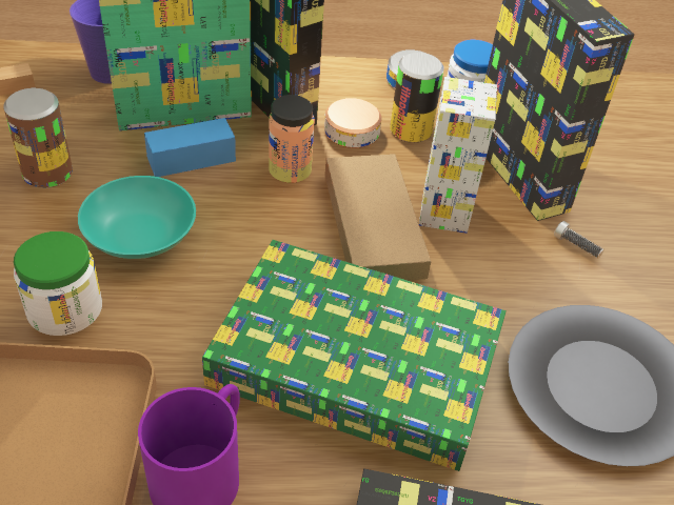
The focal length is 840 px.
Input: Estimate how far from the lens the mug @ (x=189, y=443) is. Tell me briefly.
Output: The distance between the lens and the mug @ (x=189, y=443) is 0.884 m.
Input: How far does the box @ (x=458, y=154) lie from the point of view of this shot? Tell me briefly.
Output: In this image, the depth of the box @ (x=458, y=154) is roughly 1.047 m.
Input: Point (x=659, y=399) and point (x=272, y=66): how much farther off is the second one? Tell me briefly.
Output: Relative to point (x=659, y=399), point (x=272, y=66) is further back by 0.252 m.
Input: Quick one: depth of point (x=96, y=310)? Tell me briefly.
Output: From where the picture was taken, point (x=96, y=310) is about 0.987 m away.
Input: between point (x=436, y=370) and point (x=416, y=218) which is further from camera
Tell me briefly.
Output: Of point (x=436, y=370) and point (x=416, y=218), the more distant from the viewpoint is point (x=416, y=218).
